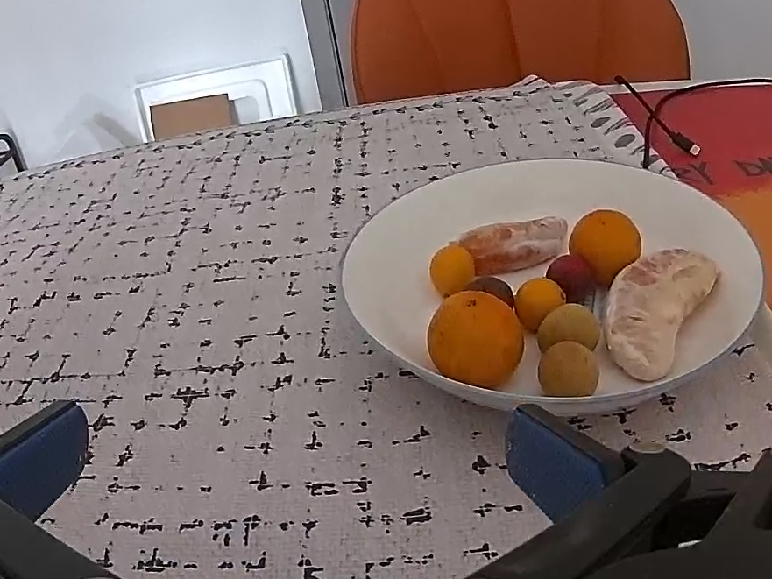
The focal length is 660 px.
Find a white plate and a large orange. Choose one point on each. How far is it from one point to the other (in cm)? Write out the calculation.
White plate: at (388, 291), depth ≈ 31.7 cm
Large orange: at (476, 335), depth ≈ 25.4 cm
Difference across the image ≈ 3.0 cm
Depth difference = 31.7 - 25.4 = 6.3 cm
Straight-line distance = √(difference across the image² + depth difference²) = √(3.0² + 6.3²) = 7.0 cm
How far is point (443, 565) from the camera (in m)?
0.20
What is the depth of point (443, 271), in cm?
32.8
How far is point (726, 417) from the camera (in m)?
0.22
